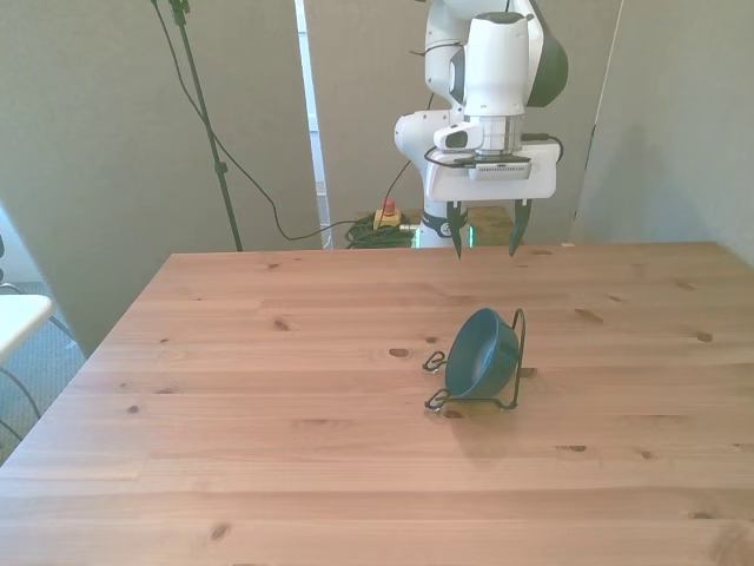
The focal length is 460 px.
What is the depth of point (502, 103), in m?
0.639
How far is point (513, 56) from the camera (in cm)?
61.3
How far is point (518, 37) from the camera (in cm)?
60.9
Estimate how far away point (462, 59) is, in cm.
67.9
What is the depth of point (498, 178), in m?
0.704
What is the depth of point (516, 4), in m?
0.768
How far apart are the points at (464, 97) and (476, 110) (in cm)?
5.5
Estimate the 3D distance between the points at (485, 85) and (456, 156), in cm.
10.2
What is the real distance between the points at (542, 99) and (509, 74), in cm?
13.1
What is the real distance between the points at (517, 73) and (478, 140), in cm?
9.8
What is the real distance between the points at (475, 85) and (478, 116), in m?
0.041
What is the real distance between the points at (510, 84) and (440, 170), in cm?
14.9
